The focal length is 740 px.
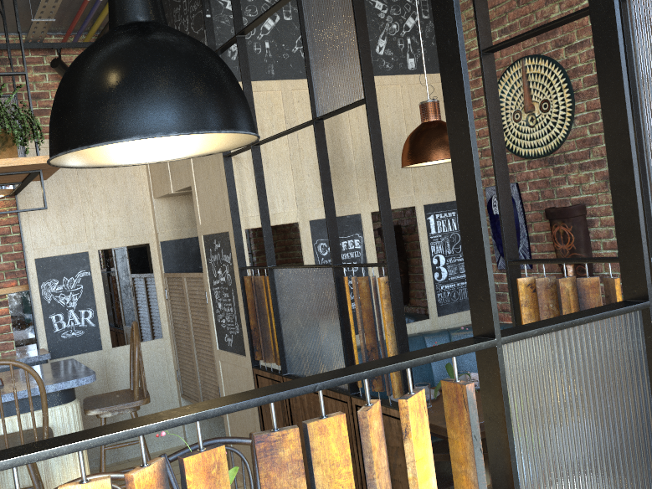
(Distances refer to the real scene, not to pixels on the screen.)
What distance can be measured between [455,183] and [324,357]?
101 inches

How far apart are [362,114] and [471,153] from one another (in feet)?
12.5

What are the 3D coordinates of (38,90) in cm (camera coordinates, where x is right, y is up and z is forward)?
(-216, 116, 546)

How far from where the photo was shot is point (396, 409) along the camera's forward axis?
3.04 m

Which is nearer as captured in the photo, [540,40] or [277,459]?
[277,459]

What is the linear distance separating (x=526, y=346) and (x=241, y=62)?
3119 millimetres

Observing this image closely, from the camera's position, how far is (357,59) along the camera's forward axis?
9.77ft

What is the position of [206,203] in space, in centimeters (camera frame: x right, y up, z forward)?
(-77, 26, 472)

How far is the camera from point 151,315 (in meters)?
5.80

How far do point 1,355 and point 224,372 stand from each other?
1.75 meters

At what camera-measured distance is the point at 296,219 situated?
14.9ft

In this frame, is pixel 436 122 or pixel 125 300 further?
pixel 125 300

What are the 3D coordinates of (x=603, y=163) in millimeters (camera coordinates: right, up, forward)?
(1531, 447, 4179)

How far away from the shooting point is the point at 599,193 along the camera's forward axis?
4.24 meters

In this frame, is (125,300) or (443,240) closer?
(443,240)

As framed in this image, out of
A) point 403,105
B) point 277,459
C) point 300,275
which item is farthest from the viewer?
point 403,105

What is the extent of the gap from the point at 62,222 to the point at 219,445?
16.3 feet

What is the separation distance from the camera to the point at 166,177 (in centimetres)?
536

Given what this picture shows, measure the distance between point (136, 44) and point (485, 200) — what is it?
3719 millimetres

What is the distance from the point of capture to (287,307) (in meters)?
3.89

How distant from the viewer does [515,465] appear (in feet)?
3.61

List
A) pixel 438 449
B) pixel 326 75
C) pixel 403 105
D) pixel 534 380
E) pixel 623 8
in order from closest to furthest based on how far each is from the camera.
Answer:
pixel 534 380, pixel 623 8, pixel 326 75, pixel 438 449, pixel 403 105

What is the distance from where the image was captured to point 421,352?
3.47 ft
